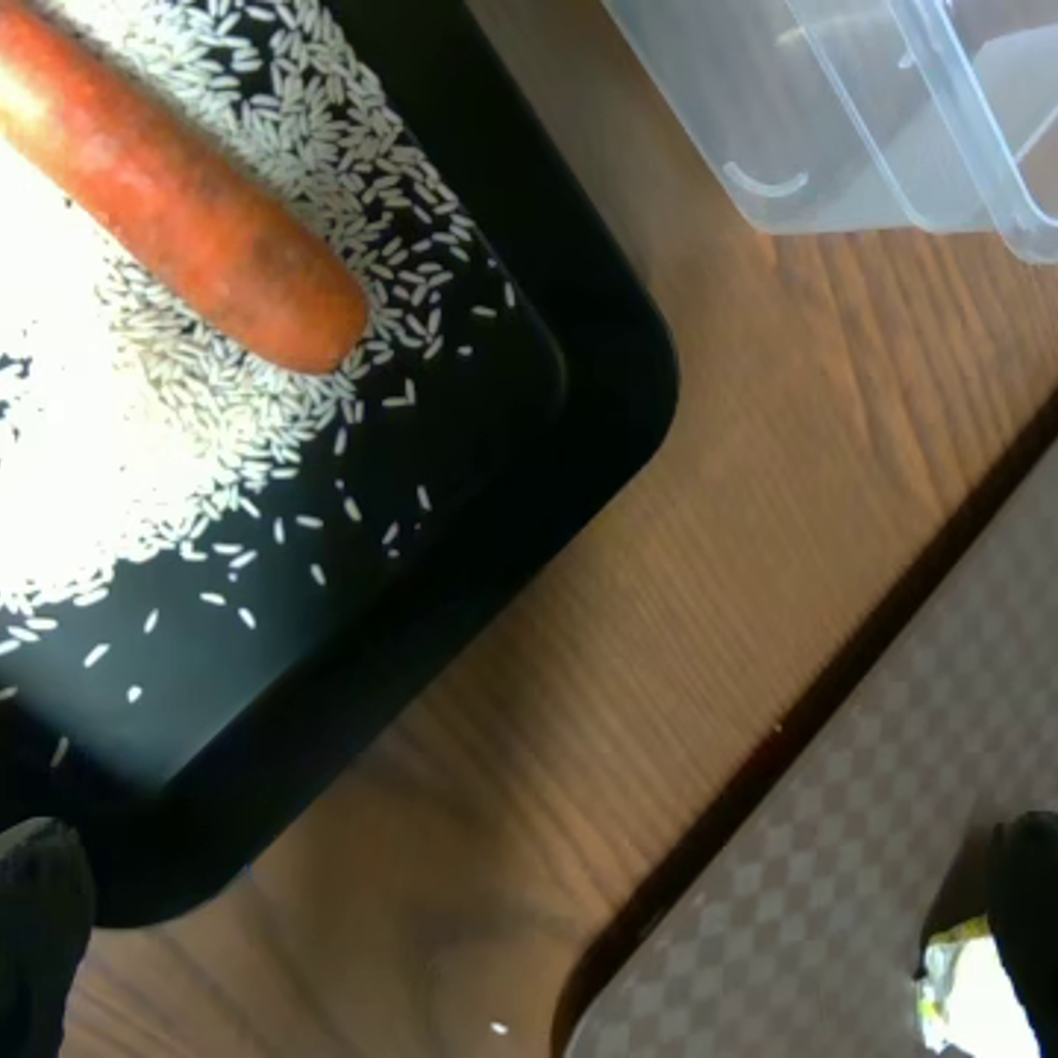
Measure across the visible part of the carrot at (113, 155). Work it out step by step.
True size ≈ 2.5 cm
Opposite edges: (76, 199), (158, 104)
Size in the image = √((158 - 76)² + (199 - 104)²) = 125 px
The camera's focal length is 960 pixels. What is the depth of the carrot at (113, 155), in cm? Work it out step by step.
Depth = focal length · true size / size in the image = 960 · 2.5 / 125 = 19.2 cm
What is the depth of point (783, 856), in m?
0.33
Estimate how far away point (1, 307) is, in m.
0.20
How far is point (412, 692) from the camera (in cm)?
21.6
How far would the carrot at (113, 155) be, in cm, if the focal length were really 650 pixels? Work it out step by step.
Depth = focal length · true size / size in the image = 650 · 2.5 / 125 = 13.0 cm
